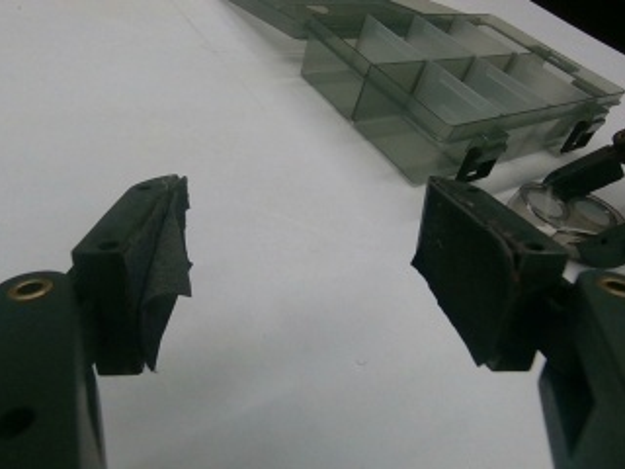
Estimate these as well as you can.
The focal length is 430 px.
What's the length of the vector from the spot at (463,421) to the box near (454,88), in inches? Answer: Roughly 7.3 inches
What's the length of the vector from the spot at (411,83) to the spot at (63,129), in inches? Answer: Roughly 8.0 inches
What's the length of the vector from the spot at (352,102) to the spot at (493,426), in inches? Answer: Roughly 7.5 inches
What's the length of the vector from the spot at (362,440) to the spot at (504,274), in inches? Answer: Roughly 3.5 inches
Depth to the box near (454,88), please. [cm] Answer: Roughly 25.8 centimetres
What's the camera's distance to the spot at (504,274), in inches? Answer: Roughly 3.2 inches
